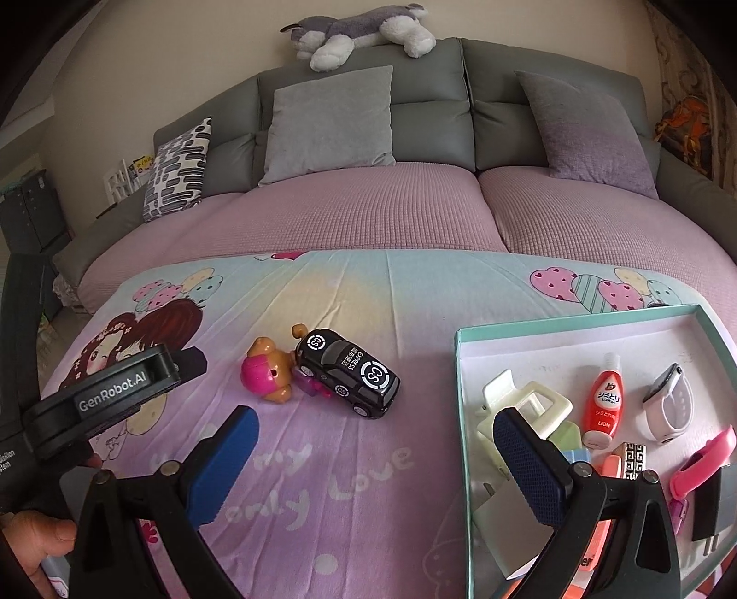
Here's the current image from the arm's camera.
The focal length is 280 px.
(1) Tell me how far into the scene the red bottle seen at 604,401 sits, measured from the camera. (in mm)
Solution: 132 mm
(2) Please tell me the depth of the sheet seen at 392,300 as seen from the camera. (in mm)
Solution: 263 mm
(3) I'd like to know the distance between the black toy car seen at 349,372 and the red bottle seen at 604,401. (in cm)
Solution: 16.7 cm
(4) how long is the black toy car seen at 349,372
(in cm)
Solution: 7.2 cm
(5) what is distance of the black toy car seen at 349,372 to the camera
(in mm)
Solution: 169 mm
